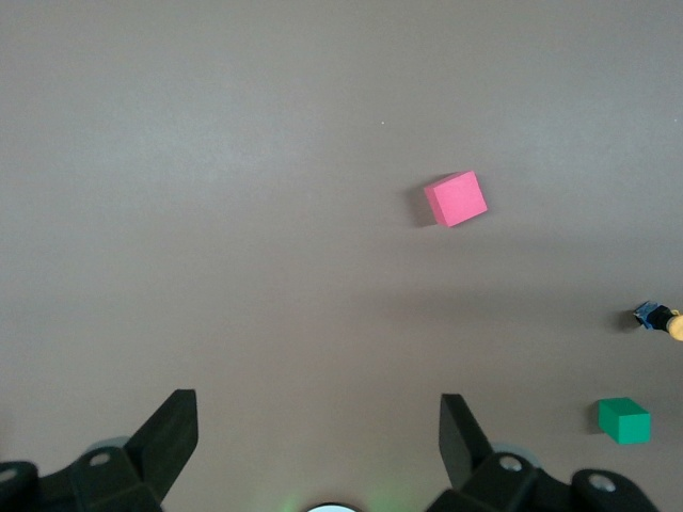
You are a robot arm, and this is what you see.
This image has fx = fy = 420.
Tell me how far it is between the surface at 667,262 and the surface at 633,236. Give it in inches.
2.9 inches
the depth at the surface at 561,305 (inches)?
25.8 inches
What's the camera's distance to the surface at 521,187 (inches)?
24.5 inches
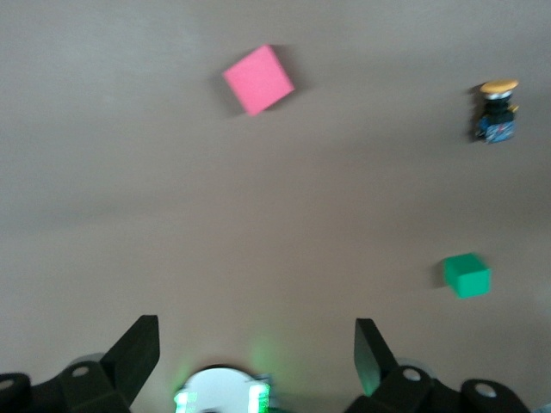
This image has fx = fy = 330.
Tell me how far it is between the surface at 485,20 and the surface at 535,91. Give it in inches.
5.0 inches
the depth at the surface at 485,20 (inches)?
16.5 inches
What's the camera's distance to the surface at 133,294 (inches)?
23.2 inches
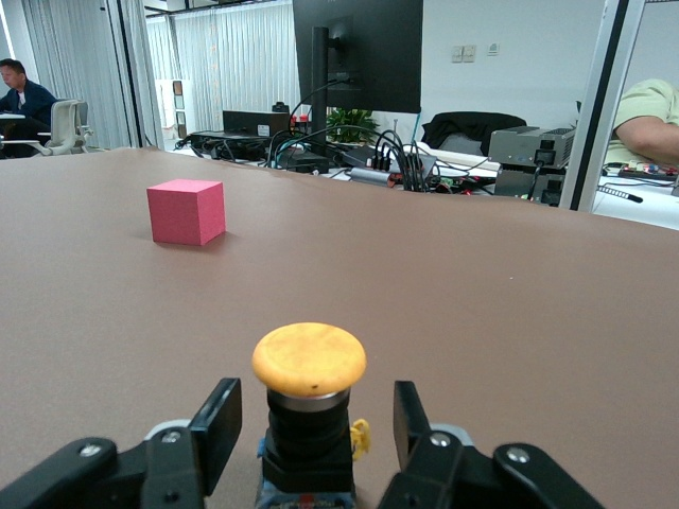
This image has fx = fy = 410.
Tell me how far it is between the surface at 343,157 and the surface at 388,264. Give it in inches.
27.9 inches
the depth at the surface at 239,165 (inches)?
37.4 inches
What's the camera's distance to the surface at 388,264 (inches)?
16.0 inches
